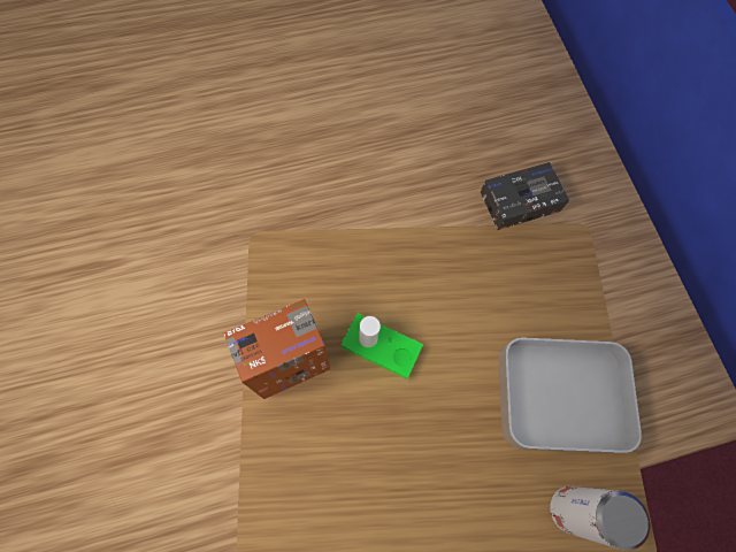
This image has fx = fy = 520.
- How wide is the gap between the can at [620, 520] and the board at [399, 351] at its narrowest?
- 22.3 centimeters
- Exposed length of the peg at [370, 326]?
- 6.3 centimeters
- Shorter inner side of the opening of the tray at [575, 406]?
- 13.0 centimeters
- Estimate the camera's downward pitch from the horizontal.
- 70 deg
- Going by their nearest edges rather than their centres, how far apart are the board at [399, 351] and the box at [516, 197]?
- 20.8 centimeters
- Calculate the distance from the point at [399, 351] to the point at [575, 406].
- 23.7 centimeters
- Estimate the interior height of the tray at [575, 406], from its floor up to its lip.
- 3.1 centimeters
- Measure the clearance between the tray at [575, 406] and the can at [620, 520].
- 4.1 centimeters
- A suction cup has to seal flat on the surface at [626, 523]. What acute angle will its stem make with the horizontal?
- 90 deg
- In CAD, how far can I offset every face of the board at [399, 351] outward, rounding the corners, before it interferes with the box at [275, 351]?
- 2.4 centimeters
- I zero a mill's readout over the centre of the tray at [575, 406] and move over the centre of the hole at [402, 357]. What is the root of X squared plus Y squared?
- 21.4 centimeters
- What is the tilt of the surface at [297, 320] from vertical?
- 90 deg
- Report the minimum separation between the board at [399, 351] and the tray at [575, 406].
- 10.3 centimeters
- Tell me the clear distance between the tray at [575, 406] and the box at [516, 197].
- 16.7 centimeters
